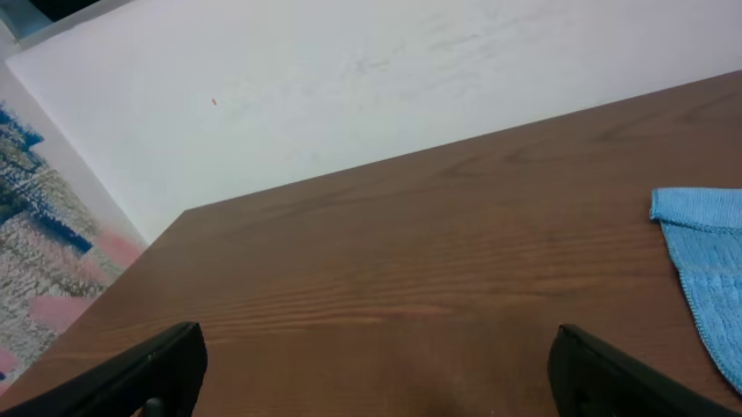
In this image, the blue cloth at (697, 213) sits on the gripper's right.
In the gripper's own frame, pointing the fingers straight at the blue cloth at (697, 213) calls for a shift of 0.269m to the right and 0.067m down.
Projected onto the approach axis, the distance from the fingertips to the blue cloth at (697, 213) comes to 0.205m.
